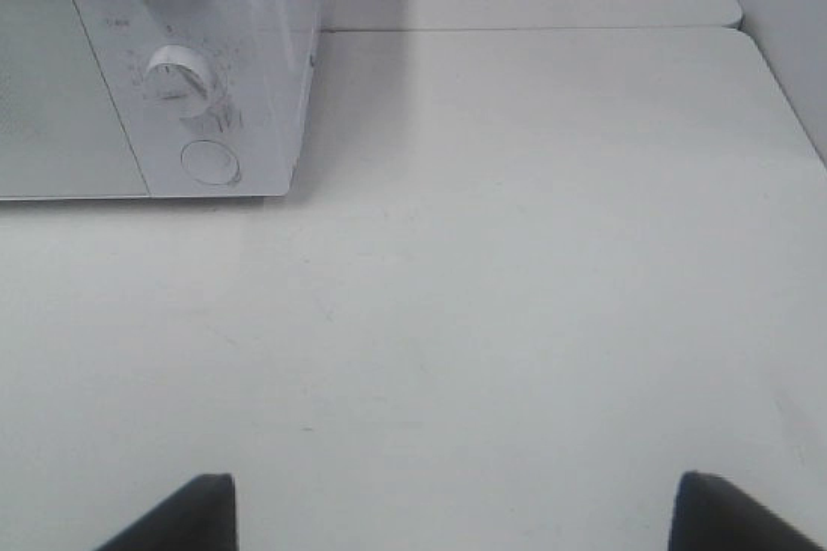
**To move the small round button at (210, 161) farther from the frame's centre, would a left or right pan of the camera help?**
Right.

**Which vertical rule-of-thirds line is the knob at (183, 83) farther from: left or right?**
Right.

